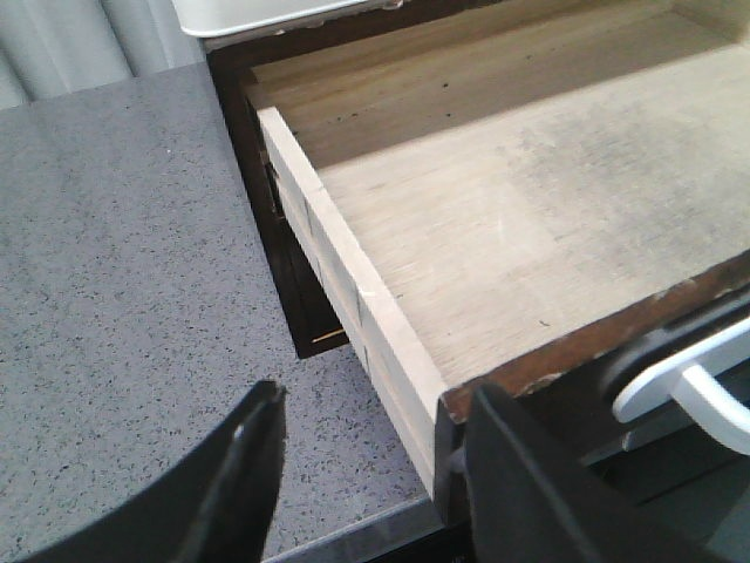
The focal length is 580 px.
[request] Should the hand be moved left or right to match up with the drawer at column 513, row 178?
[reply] Right.
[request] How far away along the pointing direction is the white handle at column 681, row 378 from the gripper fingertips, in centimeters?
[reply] 4.9 cm.
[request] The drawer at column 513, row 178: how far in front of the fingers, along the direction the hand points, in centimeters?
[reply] 19.9 cm.
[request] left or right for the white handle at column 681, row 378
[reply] Right.
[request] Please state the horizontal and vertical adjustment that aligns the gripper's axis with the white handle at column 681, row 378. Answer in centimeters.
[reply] 9.1 cm to the right, then 2.1 cm down.
